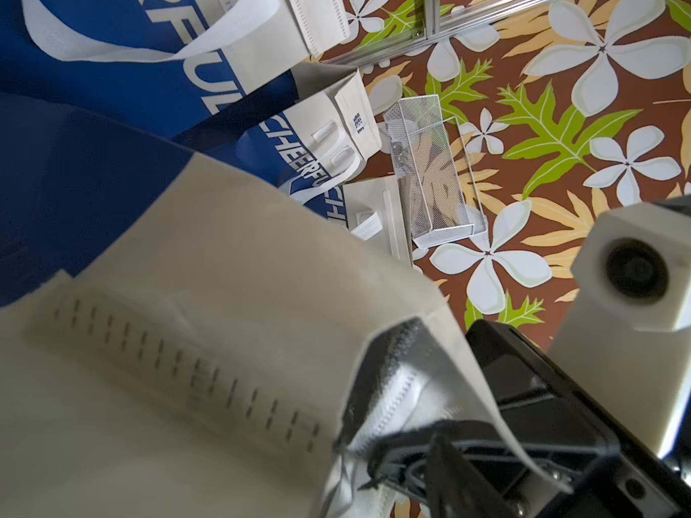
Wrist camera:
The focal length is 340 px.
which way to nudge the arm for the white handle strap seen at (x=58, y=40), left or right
I'd say left.

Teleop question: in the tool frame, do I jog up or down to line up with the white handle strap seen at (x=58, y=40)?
Shift up.

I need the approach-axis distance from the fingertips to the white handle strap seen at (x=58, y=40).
Roughly 0.164 metres ahead of the tips.

